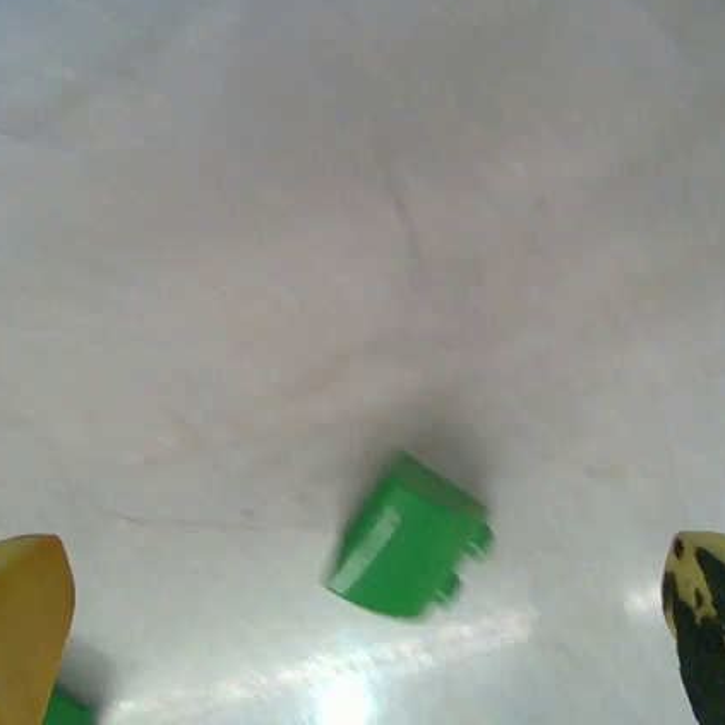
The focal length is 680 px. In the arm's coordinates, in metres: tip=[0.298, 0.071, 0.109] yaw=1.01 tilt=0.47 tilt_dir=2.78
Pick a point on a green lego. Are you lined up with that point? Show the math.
Green lego: pixel (403, 545)
Spot straight below the gripper: (400, 440)
Error right in the image ≈ 0.001 m
Error up in the image ≈ -0.021 m
Image right, in the arm's axes = (cos(yaw), sin(yaw)) = (cos(1.01), sin(1.01)) = (0.532, 0.847)
Image up, in the arm's axes = (-sin(yaw), cos(yaw)) = (-0.847, 0.532)
Move = error right × image right + error up × image up = 0.001 × (0.532, 0.847) + (-0.021) × (-0.847, 0.532) = (0.018, -0.010) m
Goal = tip + move = (0.298, 0.071) + (0.018, -0.010) = (0.316, 0.061) m
Distance to move = √(0.018² + (-0.010)²) = 0.021 m
Lined up (within 0.02 m)? 0.021 ≥ 0.02, so no
